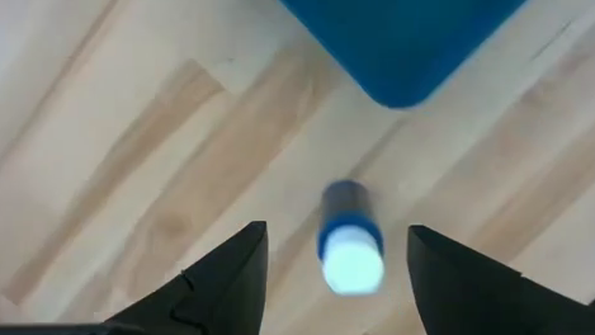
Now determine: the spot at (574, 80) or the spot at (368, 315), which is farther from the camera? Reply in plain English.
The spot at (368, 315).
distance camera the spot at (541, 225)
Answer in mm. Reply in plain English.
Roughly 275 millimetres from the viewpoint.
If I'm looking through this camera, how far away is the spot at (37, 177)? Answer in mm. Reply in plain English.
That's 292 millimetres.
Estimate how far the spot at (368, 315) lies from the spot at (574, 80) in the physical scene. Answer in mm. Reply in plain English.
Best guess: 209 millimetres.
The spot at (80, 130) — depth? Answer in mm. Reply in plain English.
Close to 282 millimetres.
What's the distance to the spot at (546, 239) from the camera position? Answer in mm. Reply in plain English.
I'd estimate 277 millimetres.
